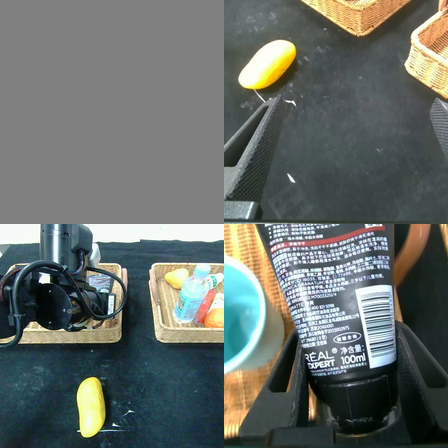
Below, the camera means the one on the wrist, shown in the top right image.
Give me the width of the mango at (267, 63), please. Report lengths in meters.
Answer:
0.061 m
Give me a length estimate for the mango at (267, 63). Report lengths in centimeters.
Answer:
11.9 cm
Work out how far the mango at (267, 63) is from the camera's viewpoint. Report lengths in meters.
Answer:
0.360 m
